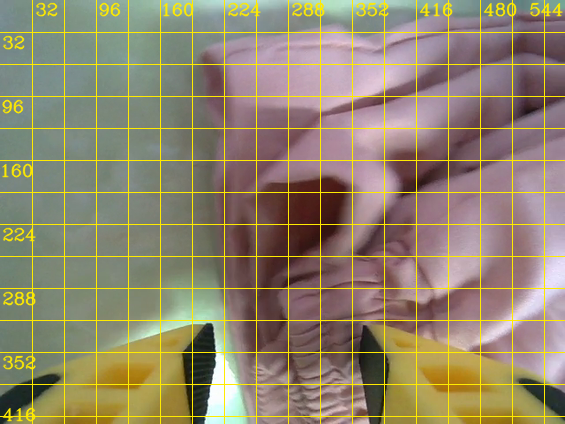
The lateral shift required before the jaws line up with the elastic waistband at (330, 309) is twelve millimetres right.
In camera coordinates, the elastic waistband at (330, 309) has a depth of ninety-five millimetres.
